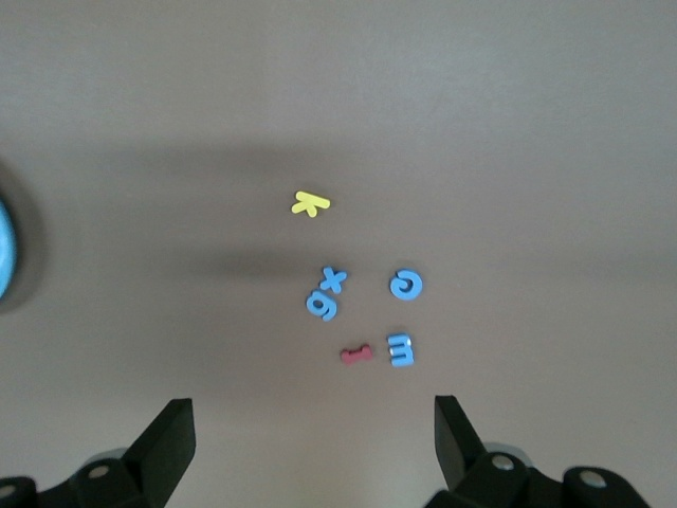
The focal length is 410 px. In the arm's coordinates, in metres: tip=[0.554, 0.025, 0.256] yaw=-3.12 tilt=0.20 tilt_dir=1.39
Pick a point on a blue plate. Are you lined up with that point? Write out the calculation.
Blue plate: at (7, 240)
Spot straight below the gripper: (337, 236)
Gap right in the picture ≈ -0.322 m
Gap up in the picture ≈ 0.003 m
Picture right, in the arm's axes = (cos(yaw), sin(yaw)) = (cos(-3.12), sin(-3.12)) = (-1.000, -0.022)
Picture up, in the arm's axes = (-sin(yaw), cos(yaw)) = (0.022, -1.000)
Move = gap right * picture right + gap up * picture up = -0.322 * (-1.000, -0.022) + 0.003 * (0.022, -1.000) = (0.322, 0.004) m
Target = tip + move = (0.554, 0.025) + (0.322, 0.004) = (0.876, 0.029) m
Length of the move = sqrt(0.322^2 + 0.004^2) = 0.322 m
Lined up (within 0.02 m)? 0.322 >= 0.02, so no
